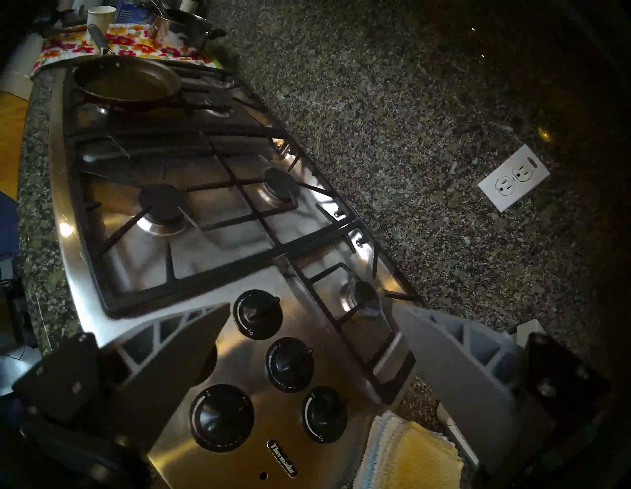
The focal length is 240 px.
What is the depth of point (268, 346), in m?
0.297
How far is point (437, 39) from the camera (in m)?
0.382
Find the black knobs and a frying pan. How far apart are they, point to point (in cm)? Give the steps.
Black knobs: pixel (272, 358), depth ≈ 28.6 cm
Frying pan: pixel (126, 80), depth ≈ 39.4 cm
Offset in the image plane ≈ 57.2 cm
Depth offset = 39.4 - 28.6 = 10.8 cm
Total distance = √(offset in the image plane² + depth offset²) = √(57.2² + 10.8²) = 58.2 cm
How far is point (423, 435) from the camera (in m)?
0.239
